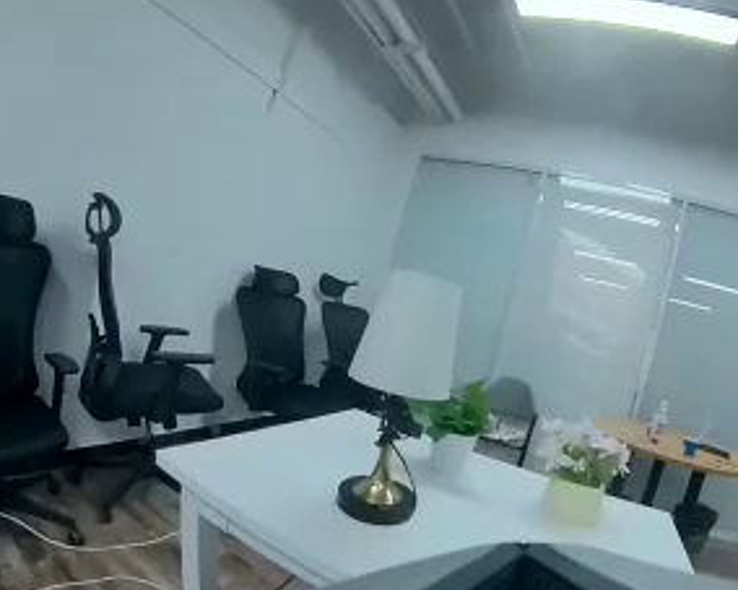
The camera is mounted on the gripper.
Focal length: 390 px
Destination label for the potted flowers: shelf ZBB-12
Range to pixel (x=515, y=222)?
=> Somewhere near 2.71 m.
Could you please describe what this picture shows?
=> The picture shows an office-like room with a white table holding a lamp and two potted plants, several black office chairs along a white wall, and a round wooden table near glass panels.
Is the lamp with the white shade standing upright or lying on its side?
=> The lamp is standing upright.
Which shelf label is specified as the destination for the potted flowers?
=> Shelf ZBB-12.
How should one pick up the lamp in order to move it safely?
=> It should be grasped firmly by its stem or base rather than by the shade, and its cord should be kept clear.
